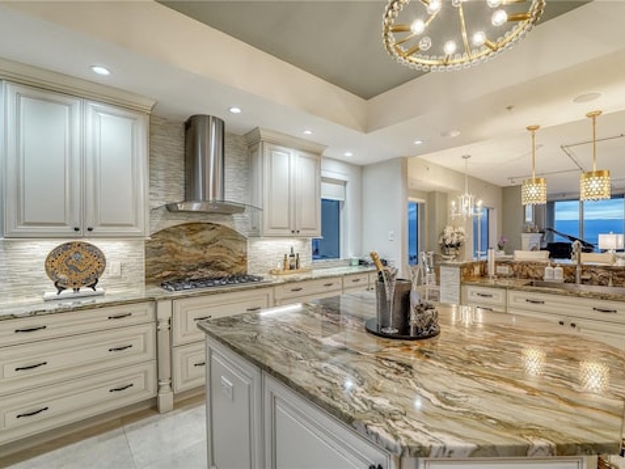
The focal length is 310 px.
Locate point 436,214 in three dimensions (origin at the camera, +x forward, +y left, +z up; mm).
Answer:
(7168, -3098, 499)

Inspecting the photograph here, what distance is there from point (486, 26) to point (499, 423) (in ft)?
8.16

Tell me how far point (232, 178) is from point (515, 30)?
300cm

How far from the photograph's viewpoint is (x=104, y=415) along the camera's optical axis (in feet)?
8.23

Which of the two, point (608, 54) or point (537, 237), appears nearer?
point (608, 54)

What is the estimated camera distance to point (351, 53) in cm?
253

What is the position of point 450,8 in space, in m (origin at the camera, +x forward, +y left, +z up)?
(1.91, -0.91, 1.48)

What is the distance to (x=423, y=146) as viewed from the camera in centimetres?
381

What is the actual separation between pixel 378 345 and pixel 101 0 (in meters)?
2.54

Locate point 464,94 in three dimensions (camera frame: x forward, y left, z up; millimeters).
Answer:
(2431, -1293, 1175)

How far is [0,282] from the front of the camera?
2535mm

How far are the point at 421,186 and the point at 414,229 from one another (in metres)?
1.42

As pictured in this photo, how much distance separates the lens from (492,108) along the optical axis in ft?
8.46

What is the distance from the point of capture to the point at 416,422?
742 millimetres

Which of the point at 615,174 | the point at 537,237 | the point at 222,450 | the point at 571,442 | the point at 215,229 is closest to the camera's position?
the point at 571,442

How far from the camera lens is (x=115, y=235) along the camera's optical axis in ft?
8.86

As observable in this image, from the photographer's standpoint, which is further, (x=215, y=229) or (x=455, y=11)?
(x=215, y=229)

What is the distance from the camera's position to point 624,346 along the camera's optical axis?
2043 mm

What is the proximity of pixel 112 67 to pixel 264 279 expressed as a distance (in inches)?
84.6

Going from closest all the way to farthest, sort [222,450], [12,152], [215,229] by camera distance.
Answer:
[222,450] < [12,152] < [215,229]

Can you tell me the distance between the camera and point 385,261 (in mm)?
4447

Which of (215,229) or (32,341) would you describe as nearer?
(32,341)

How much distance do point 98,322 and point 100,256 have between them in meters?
0.68
